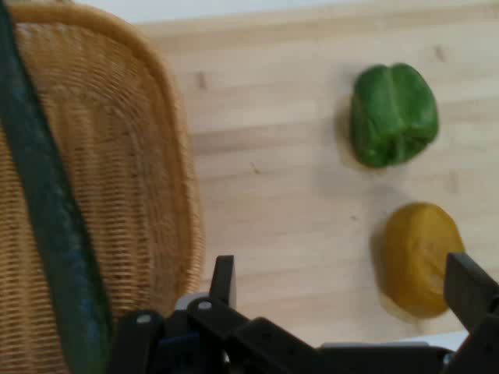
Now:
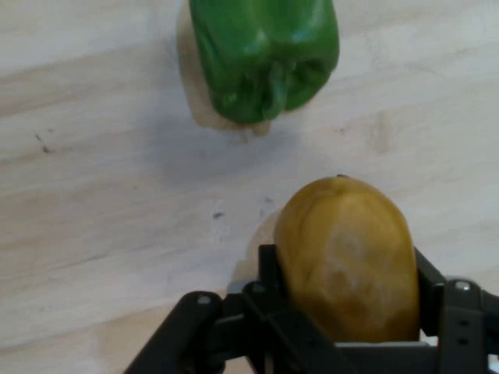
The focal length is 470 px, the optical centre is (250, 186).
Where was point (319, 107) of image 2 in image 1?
[415, 163]
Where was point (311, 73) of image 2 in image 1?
[418, 144]
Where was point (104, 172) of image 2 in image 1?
[289, 187]
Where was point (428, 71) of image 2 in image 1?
[481, 150]
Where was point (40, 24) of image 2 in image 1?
[256, 103]
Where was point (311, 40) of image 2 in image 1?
[424, 126]
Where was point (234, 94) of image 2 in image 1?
[373, 151]
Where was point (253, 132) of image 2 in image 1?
[376, 174]
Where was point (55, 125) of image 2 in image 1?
[263, 159]
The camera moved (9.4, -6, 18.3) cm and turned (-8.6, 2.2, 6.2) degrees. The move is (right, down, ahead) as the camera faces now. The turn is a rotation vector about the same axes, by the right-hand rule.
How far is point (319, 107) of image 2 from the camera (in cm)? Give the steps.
In image 1: (415, 163)
Lens distortion: small
Without the rotation = (415, 163) rotated by (8.6, -2.2, -6.2) degrees = (391, 75)
Parallax in x = 391 - 319 = 72 px
Pixels from centre = 391 - 250 = 141 px
Depth = (focal length * move right - pixels from centre * move ahead) / parallax = (470 * 9.4 - 141 * 18.3) / 72 = (4418 - 2580.3) / 72 = 1837.7 / 72 = 25.5 cm
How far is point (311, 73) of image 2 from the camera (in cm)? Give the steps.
In image 1: (418, 144)
Lens distortion: small
Without the rotation = (418, 144) rotated by (8.6, -2.2, -6.2) degrees = (393, 55)
Parallax in x = 393 - 311 = 82 px
Pixels from centre = 393 - 250 = 143 px
Depth = (focal length * move right - pixels from centre * move ahead) / parallax = (470 * 9.4 - 143 * 18.3) / 82 = (4418 - 2616.9) / 82 = 1801.1 / 82 = 22.0 cm
